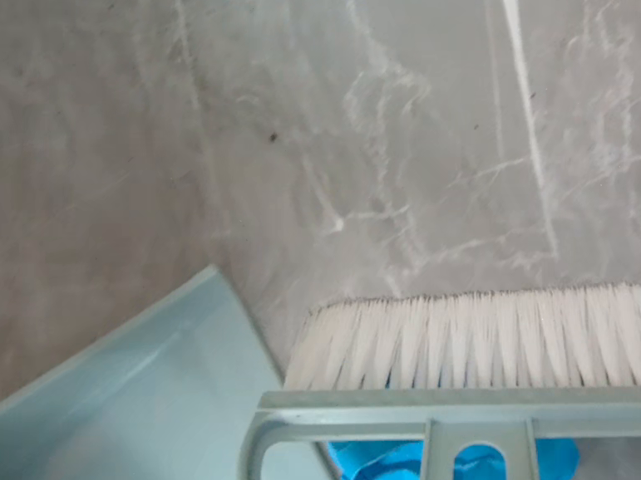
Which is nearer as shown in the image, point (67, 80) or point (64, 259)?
point (64, 259)

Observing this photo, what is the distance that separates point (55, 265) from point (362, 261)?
102 mm

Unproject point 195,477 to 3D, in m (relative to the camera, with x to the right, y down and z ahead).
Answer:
(-0.034, 0.066, 0.180)

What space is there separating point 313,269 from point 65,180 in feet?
0.31

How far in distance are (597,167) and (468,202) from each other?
0.141 feet

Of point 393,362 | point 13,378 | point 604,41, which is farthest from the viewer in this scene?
point 13,378

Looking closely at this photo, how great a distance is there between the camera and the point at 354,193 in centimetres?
18.9

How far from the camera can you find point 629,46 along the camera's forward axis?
17.2 cm

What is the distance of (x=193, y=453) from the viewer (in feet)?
0.60

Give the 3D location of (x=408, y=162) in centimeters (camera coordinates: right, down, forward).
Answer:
(3.0, -2.4, 18.6)

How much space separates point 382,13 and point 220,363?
0.12 meters

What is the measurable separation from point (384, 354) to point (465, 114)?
8.6cm

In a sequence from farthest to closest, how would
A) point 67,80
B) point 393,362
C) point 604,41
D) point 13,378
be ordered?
point 67,80, point 13,378, point 604,41, point 393,362

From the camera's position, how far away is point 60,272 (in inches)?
8.47

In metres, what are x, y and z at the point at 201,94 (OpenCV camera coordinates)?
(-0.037, -0.047, 0.218)

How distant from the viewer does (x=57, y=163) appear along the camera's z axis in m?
0.23

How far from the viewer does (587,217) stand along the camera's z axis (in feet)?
0.53

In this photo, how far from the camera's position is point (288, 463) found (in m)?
0.17

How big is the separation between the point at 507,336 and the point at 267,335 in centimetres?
7.9

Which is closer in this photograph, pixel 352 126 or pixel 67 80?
pixel 352 126

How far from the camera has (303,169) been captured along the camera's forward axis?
0.20 metres

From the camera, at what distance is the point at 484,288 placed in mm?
166

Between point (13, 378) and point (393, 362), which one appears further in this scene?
point (13, 378)
